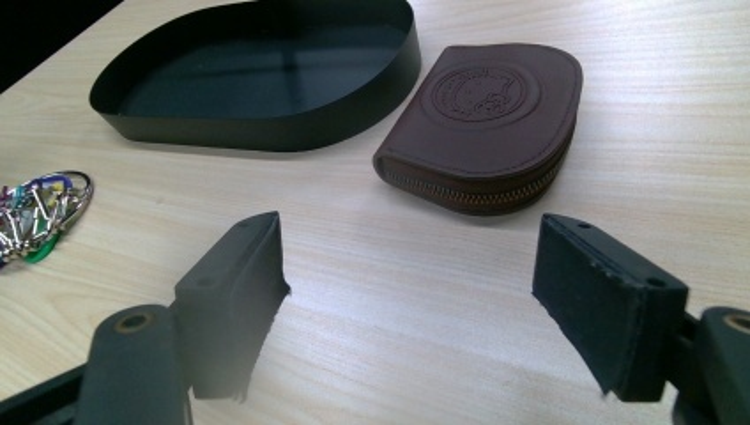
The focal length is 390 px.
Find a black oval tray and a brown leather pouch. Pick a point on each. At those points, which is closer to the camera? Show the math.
Black oval tray: pixel (266, 75), depth: about 32.0 cm
Brown leather pouch: pixel (473, 151), depth: about 17.5 cm
Comparison: 17.5 < 32.0
Closer: brown leather pouch
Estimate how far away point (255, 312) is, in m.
0.08
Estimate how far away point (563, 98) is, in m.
0.18
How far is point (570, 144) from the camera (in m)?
0.20
